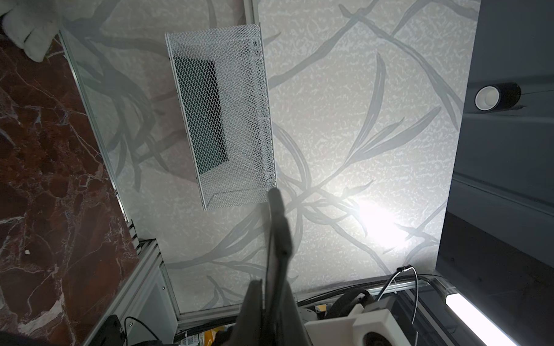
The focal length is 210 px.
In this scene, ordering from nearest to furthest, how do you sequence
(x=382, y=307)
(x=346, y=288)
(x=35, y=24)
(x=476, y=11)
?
(x=382, y=307)
(x=35, y=24)
(x=476, y=11)
(x=346, y=288)

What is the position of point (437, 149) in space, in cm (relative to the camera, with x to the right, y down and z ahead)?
(47.5, -6.4, 62.8)

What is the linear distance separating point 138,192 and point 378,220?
732mm

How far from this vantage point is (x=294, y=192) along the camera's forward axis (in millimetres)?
618

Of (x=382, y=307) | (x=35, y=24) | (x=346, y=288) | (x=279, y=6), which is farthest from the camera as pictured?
(x=346, y=288)

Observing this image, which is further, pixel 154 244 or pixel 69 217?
pixel 154 244

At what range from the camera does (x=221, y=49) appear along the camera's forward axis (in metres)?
0.45

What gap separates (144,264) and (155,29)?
544 mm

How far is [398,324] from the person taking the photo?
15.3 centimetres

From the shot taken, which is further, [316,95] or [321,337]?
[316,95]

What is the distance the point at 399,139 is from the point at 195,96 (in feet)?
1.83

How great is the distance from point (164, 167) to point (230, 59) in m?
0.32

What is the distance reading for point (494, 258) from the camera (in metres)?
1.90

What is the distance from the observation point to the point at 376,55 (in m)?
0.54

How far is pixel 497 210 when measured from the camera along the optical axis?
6.239ft

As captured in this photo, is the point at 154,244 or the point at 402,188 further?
the point at 402,188

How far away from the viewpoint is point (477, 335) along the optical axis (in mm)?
553

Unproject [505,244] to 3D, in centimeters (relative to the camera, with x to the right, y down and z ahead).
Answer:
(197.8, 58.3, 184.3)

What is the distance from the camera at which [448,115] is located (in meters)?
0.60

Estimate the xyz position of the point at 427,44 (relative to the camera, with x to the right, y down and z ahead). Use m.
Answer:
(0.384, -0.308, 0.542)

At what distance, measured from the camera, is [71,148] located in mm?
365

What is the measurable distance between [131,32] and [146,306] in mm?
625

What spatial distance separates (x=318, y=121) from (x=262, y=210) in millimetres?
289
